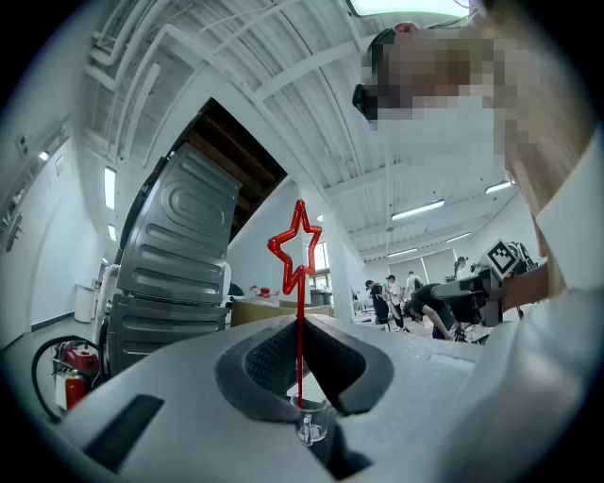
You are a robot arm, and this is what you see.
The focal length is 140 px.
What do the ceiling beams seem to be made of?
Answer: Painted metal
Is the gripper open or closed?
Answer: Closed around the stick
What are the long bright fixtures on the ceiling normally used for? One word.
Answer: Lighting
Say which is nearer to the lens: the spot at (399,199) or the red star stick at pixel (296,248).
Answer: The red star stick at pixel (296,248)
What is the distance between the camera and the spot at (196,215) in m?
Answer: 0.63m
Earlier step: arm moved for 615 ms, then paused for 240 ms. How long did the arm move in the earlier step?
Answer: 615 ms
